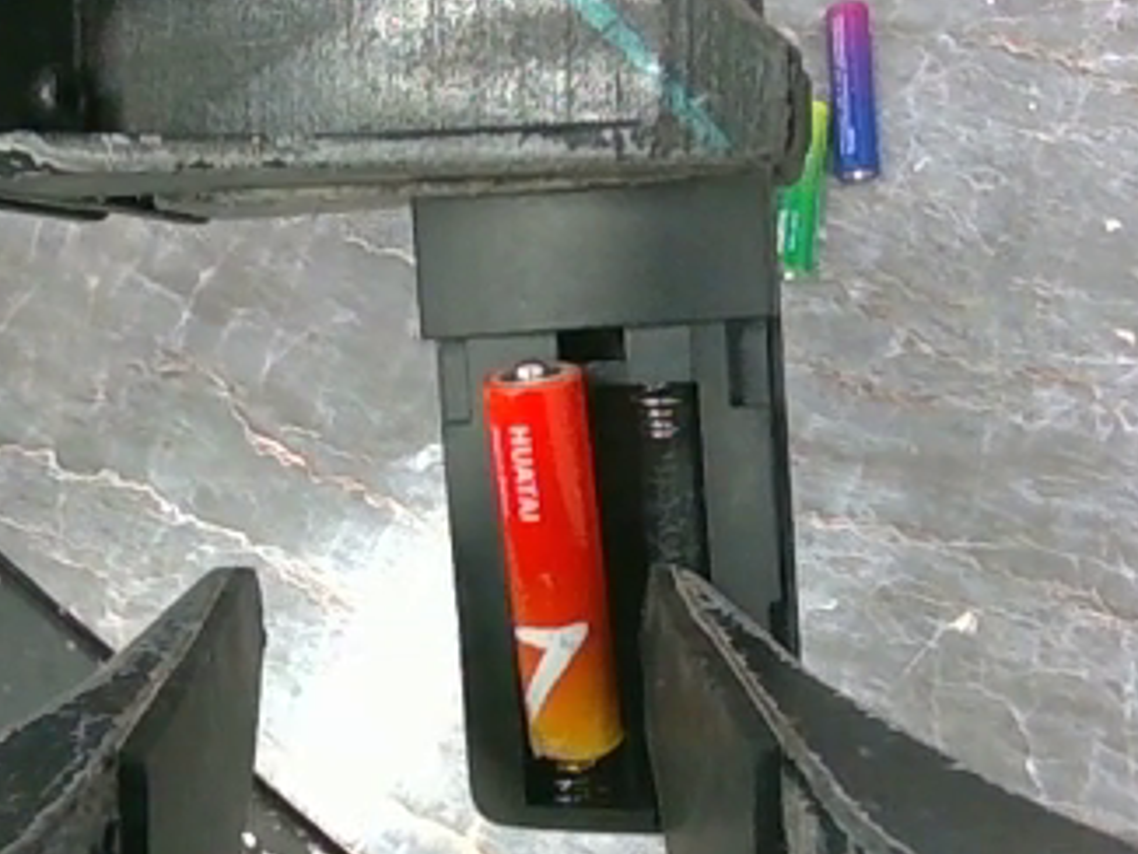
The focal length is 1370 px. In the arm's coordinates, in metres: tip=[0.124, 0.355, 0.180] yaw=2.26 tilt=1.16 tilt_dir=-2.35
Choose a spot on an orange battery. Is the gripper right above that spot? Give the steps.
Orange battery: pixel (533, 404)
Spot straight below the gripper: (452, 608)
Error right in the picture ≈ 0.012 m
Error up in the picture ≈ 0.018 m
Picture right, in the arm's axes = (cos(yaw), sin(yaw)) = (cos(2.26), sin(2.26)) = (-0.636, 0.772)
Picture up, in the arm's axes = (-sin(yaw), cos(yaw)) = (-0.772, -0.636)
Move = error right × picture right + error up × picture up = 0.012 × (-0.636, 0.772) + 0.018 × (-0.772, -0.636) = (-0.022, -0.002) m
Goal = tip + move = (0.124, 0.355) + (-0.022, -0.002) = (0.102, 0.353) m
Distance to move = √((-0.022)² + (-0.002)²) = 0.022 m
Lined up (within 0.02 m)? 0.022 ≥ 0.02, so no
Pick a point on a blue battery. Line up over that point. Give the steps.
Blue battery: pixel (845, 19)
Spot straight below the gripper: (452, 608)
Error right in the picture ≈ 0.061 m
Error up in the picture ≈ 0.159 m
Picture right, in the arm's axes = (cos(yaw), sin(yaw)) = (cos(2.26), sin(2.26)) = (-0.636, 0.772)
Picture up, in the arm's axes = (-sin(yaw), cos(yaw)) = (-0.772, -0.636)
Move = error right × picture right + error up × picture up = 0.061 × (-0.636, 0.772) + 0.159 × (-0.772, -0.636) = (-0.162, -0.054) m
Goal = tip + move = (0.124, 0.355) + (-0.162, -0.054) = (-0.038, 0.301) m
Distance to move = √((-0.162)² + (-0.054)²) = 0.171 m
Already lined up (within 0.02 m)? 0.171 ≥ 0.02, so no
